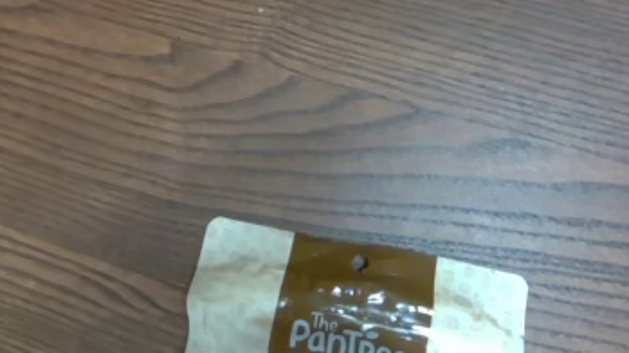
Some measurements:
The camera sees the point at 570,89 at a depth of 30.2 cm.
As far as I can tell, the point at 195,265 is 29.4 cm from the camera.
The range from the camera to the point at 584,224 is 29.4 cm.
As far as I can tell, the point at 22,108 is 30.7 cm from the camera.
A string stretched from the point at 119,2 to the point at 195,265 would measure 15.0 cm.
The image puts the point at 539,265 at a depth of 29.1 cm.
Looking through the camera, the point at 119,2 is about 31.3 cm away.
